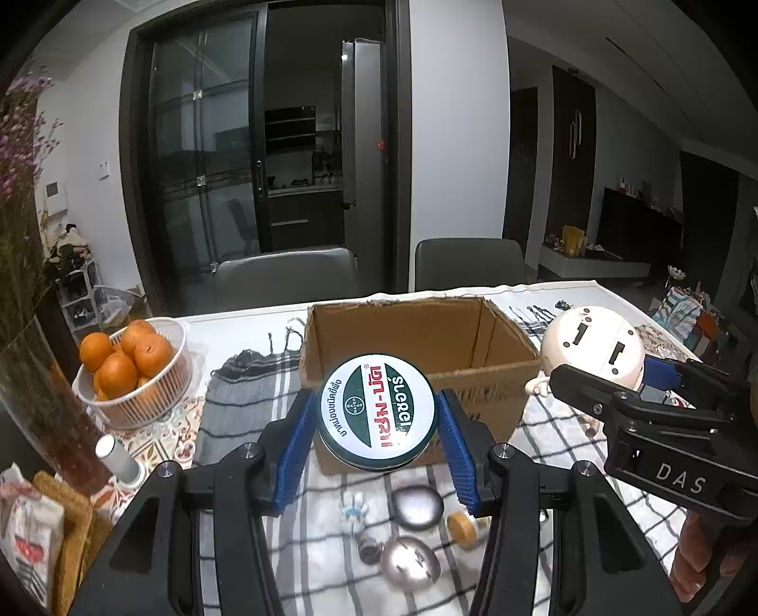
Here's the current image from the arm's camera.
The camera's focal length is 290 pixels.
Judging from the image, how far is the cardboard box at column 467, row 347 from the round green-and-white tin at column 377, row 418? In cm, please. Answer in a sentence.
The distance is about 33.4 cm.
How wide does the hand have to open to take the round green-and-white tin at column 377, row 418? In cm, please. Tell me briefly.
Close to 4.4 cm.
